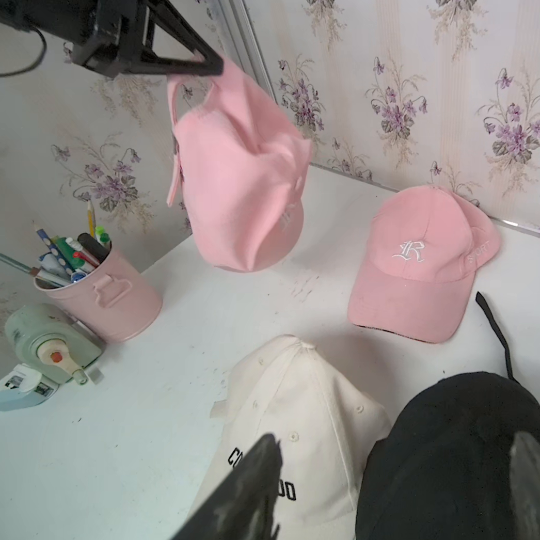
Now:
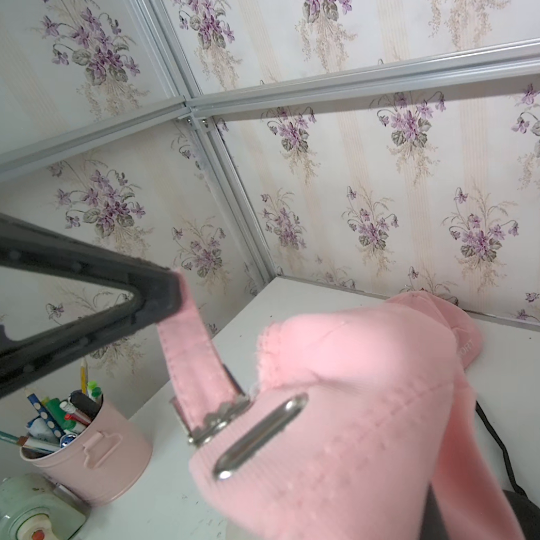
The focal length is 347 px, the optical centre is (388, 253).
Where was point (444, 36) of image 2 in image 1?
out of view
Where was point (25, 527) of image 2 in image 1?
[43, 347]
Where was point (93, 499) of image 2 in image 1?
[107, 337]
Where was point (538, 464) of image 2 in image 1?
[538, 365]
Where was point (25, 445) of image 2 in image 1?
[37, 276]
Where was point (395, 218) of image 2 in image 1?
[424, 101]
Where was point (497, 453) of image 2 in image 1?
[499, 350]
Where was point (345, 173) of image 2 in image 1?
[374, 39]
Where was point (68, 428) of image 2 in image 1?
[78, 265]
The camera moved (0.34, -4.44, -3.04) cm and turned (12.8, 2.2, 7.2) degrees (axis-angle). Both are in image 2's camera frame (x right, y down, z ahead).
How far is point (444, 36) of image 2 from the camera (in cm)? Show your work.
Match in image 1: out of view, so can't triangulate
Depth ~ 45.5 cm
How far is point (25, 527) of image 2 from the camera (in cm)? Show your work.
Match in image 1: (43, 347)
Lens distortion: small, but non-square pixels can throw off triangulation
Depth ~ 39.4 cm
